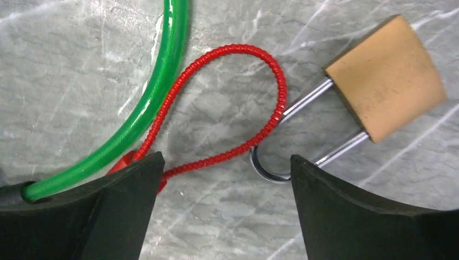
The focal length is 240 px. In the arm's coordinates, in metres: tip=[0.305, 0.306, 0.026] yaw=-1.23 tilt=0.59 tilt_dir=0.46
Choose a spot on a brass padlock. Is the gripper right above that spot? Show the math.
Brass padlock: at (383, 74)
Going straight down, the gripper lands at: (224, 158)
Gap right in the image ≈ 0.087 m
Gap up in the image ≈ 0.053 m
Image right, in the arm's axes = (cos(yaw), sin(yaw)) = (cos(-1.23), sin(-1.23)) = (0.334, -0.942)
Image up, in the arm's axes = (-sin(yaw), cos(yaw)) = (0.942, 0.334)
Move = gap right × image right + gap up × image up = 0.087 × (0.334, -0.942) + 0.053 × (0.942, 0.334) = (0.079, -0.064) m
New position = tip + move = (0.305, 0.306) + (0.079, -0.064) = (0.384, 0.242) m
Distance to move = √(0.079² + (-0.064)²) = 0.102 m
Lined up (within 0.02 m)? 0.102 ≥ 0.02, so no
